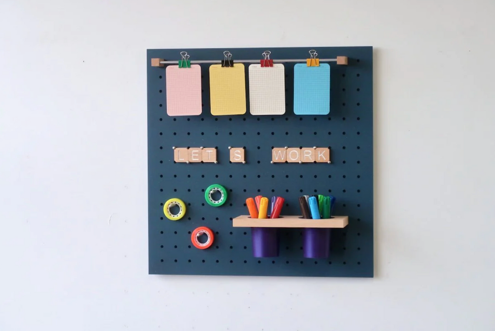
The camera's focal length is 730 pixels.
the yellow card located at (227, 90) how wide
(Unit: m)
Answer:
0.06 metres
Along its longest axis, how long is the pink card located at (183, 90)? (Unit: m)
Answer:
0.09 metres
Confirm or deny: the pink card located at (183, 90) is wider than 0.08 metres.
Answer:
nope
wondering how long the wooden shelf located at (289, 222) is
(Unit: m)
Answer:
0.20 metres
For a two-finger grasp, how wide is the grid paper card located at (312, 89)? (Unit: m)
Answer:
0.06 metres
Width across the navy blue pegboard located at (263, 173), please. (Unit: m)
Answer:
0.42 metres
